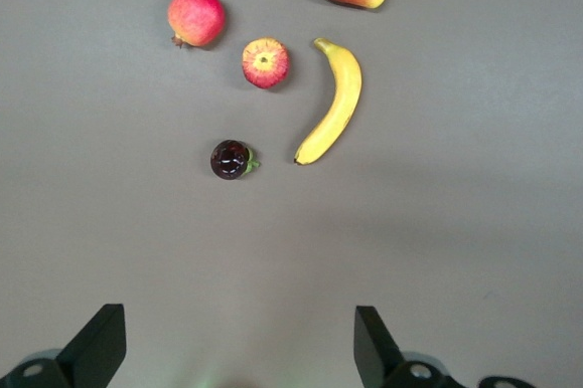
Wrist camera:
pointing at the apple @ (266,63): required horizontal and vertical move
a: 0.01 m right; 0.19 m up
b: 0.01 m right; 0.19 m down
Answer:
a
How far must the end effector move forward until its tips are level with the apple @ (266,63)?
a: 0.24 m
b: 0.68 m
c: 0.40 m
d: 0.14 m
Answer:
c
